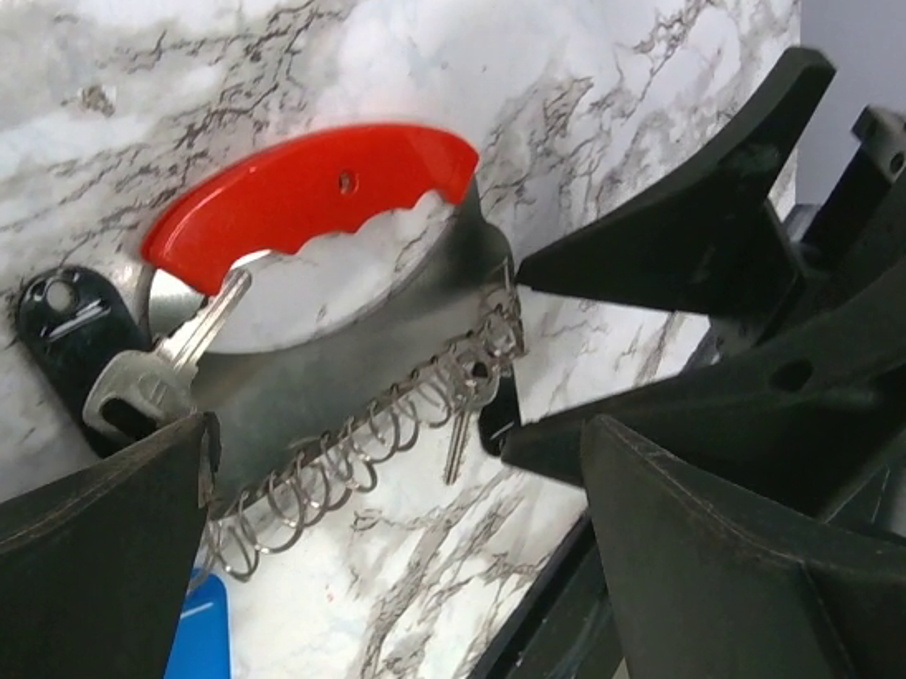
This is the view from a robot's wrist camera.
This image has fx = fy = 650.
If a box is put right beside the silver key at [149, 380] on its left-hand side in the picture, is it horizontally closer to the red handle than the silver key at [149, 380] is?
no
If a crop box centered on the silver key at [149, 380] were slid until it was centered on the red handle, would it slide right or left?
right
